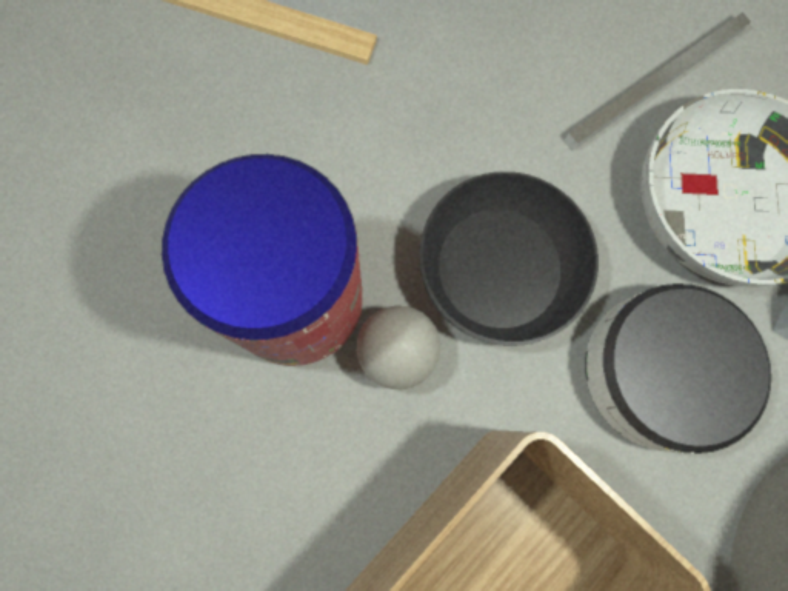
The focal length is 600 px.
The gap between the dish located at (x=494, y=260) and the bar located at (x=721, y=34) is 4.1 centimeters.
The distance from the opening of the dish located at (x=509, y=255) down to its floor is 2.4 centimeters.
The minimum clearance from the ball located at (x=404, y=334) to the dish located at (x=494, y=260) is 0.6 centimeters.
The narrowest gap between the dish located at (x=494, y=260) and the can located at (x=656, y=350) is 1.5 centimeters.
